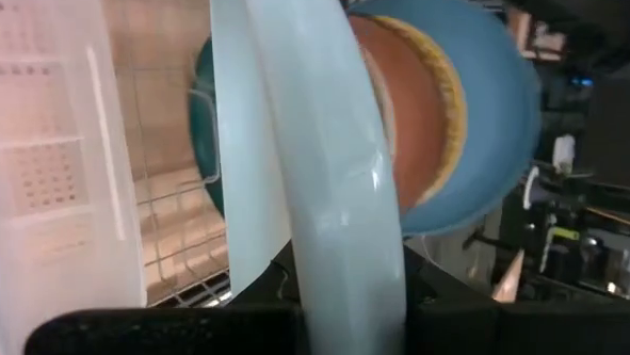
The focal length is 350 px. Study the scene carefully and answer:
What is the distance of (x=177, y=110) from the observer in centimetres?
34.0

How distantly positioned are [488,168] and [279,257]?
0.338m

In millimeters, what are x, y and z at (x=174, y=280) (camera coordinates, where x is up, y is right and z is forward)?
(-113, -153, 374)

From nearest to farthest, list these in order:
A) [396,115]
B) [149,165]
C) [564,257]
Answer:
[396,115], [149,165], [564,257]

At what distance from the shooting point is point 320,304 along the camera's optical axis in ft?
0.172

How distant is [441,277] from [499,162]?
1.081 feet

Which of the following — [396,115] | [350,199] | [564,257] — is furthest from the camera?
[564,257]

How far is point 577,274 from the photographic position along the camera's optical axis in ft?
10.680

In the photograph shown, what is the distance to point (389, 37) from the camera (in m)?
0.303

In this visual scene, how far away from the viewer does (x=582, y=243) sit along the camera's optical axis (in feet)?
10.668

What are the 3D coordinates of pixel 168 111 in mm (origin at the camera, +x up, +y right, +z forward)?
(64, -142, 333)

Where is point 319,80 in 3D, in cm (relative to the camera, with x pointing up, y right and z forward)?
(1.5, 0.1, 5.4)

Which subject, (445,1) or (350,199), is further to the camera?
(445,1)

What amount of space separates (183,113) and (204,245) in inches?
5.97

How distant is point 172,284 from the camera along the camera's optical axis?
0.374 m

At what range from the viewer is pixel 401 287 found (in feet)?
0.202

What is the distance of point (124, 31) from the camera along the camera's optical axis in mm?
289

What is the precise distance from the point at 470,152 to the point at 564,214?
372.2 centimetres

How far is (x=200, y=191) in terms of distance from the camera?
37.9cm

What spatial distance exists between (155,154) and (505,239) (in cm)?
384.2

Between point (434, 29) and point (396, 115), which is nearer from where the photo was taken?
point (396, 115)

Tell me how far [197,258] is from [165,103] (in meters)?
0.175

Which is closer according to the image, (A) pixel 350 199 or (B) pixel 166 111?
(A) pixel 350 199
